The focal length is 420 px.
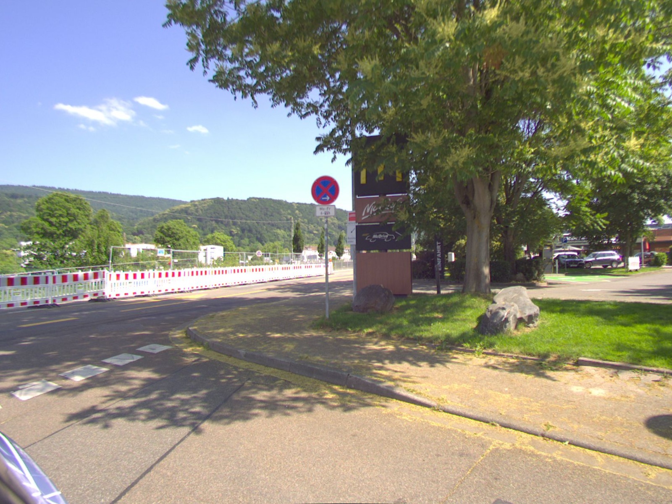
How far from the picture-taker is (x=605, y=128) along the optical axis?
553 cm

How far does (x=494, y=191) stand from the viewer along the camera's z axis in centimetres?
901

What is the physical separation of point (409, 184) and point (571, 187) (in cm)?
1607

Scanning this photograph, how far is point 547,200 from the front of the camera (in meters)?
21.0

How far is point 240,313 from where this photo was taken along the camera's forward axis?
10.5 metres

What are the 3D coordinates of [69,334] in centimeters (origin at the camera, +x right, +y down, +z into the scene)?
(-522, 157, 841)

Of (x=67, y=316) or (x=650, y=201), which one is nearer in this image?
(x=67, y=316)

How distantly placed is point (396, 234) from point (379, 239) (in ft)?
1.55

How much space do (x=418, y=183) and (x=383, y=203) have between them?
107 cm

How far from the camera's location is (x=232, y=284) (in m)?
24.3

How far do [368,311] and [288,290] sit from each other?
12.5m

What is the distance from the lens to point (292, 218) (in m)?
77.7

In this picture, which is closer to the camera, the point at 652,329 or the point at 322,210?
the point at 652,329

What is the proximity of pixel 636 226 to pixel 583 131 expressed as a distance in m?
30.9

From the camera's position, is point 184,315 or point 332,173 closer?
point 332,173

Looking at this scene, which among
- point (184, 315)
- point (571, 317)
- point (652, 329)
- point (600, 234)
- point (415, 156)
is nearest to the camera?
point (652, 329)

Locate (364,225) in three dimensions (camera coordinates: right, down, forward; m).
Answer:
(0.77, -0.69, 11.15)

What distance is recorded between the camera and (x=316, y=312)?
32.7 ft

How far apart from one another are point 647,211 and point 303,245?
1366 inches

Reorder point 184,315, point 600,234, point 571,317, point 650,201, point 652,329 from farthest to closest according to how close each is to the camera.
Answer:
point 600,234 > point 650,201 > point 184,315 > point 571,317 > point 652,329

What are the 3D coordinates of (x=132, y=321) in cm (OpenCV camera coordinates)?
(-490, 163, 1031)

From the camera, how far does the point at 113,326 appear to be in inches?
367

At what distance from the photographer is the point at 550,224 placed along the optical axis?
18.9 metres
